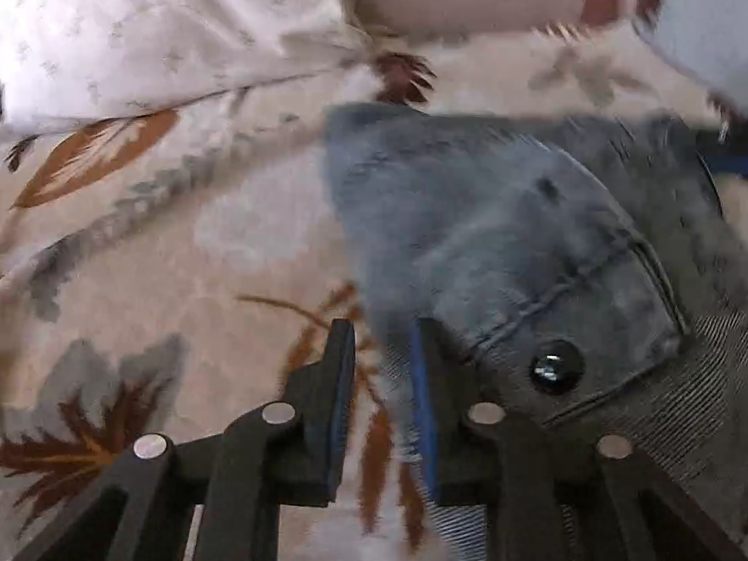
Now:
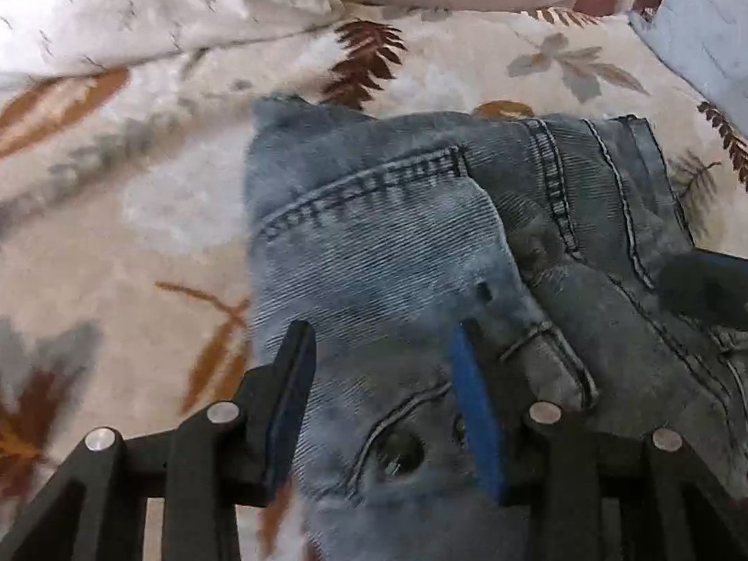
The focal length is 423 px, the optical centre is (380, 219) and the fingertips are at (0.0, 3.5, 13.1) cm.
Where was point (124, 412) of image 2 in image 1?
[216, 415]
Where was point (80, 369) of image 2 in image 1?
[168, 380]
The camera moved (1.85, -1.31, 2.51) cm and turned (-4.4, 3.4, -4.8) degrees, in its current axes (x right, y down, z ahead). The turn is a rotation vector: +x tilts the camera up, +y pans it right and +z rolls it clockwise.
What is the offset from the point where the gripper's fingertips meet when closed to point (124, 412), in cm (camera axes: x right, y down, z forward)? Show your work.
In image 1: (216, 415)
Lens distortion: too large to triangulate
Depth by eye ≈ 13.7 cm
Right of the camera ≈ -10.5 cm
Down from the camera ≈ 7.9 cm
From the fingertips = (right, down, depth) - fingertips = (-10.5, 7.9, 13.7) - (0.0, 3.5, 13.1) = (-10.5, 4.4, 0.6) cm
If I closed now, would that point be between the fingertips? no
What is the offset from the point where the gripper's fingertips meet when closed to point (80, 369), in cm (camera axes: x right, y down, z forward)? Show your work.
In image 1: (168, 380)
Lens distortion: too large to triangulate
Depth by eye ≈ 14.4 cm
Right of the camera ≈ -13.3 cm
Down from the camera ≈ 6.7 cm
From the fingertips = (right, down, depth) - fingertips = (-13.3, 6.7, 14.4) - (0.0, 3.5, 13.1) = (-13.3, 3.2, 1.3) cm
If I closed now, would that point be between the fingertips? no
